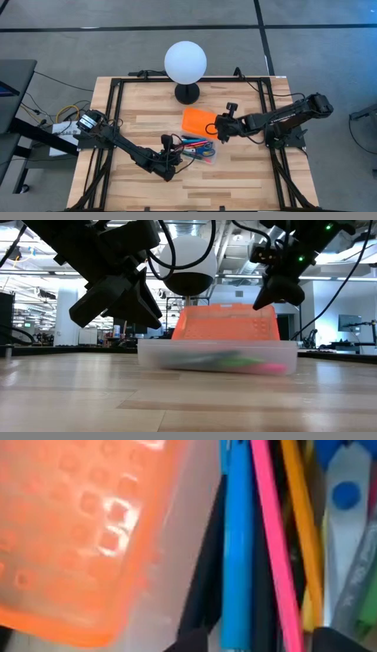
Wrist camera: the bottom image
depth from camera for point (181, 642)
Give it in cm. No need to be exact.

approx. 9 centimetres

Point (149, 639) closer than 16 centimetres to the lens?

no

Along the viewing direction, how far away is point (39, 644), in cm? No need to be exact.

approx. 31 centimetres

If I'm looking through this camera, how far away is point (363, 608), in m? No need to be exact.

approx. 0.13 metres

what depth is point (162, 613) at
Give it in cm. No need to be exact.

approx. 23 centimetres

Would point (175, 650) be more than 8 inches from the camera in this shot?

no

